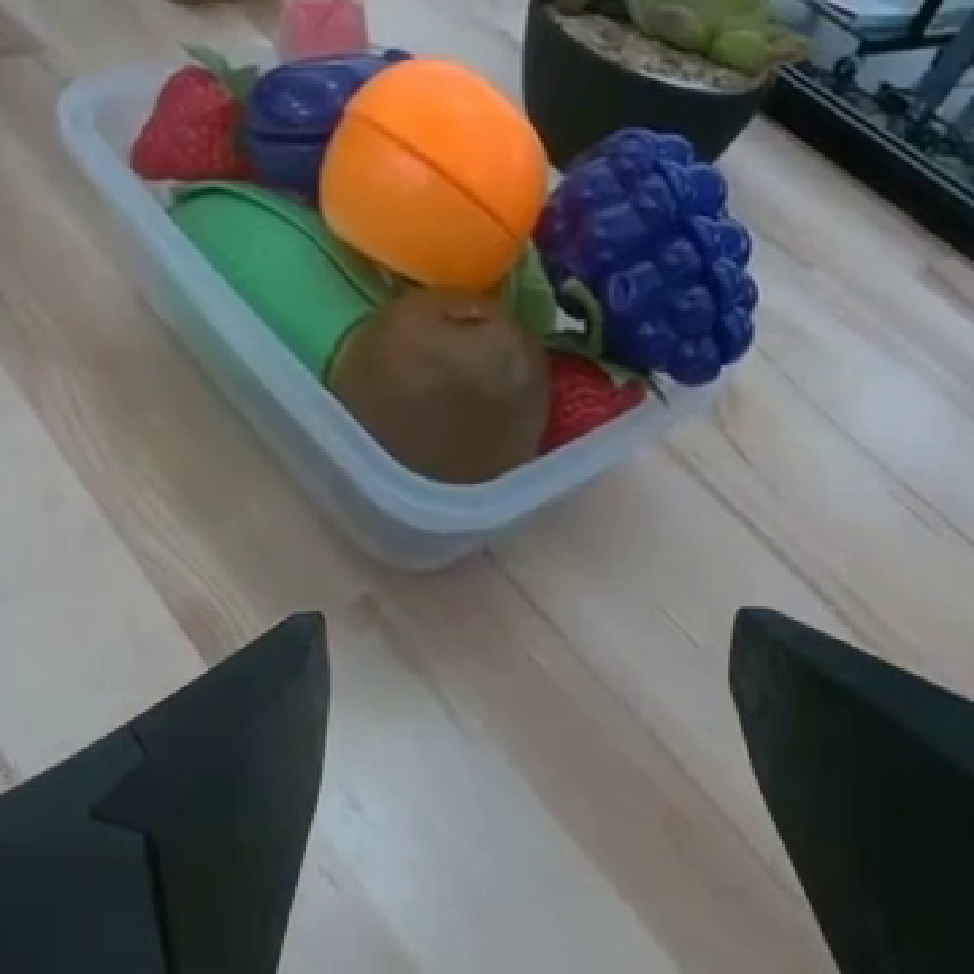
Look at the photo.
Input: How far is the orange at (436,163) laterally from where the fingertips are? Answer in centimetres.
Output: 1.3 centimeters left.
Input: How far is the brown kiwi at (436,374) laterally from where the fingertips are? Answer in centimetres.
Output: 1.3 centimeters left.
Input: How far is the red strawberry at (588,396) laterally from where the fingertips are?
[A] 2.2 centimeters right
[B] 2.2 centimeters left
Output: [A]
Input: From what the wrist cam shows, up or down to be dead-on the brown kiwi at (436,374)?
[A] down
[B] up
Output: [B]
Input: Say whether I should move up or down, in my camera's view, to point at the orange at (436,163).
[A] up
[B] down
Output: [A]
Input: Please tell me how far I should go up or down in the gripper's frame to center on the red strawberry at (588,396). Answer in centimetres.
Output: 0.4 centimeters up.
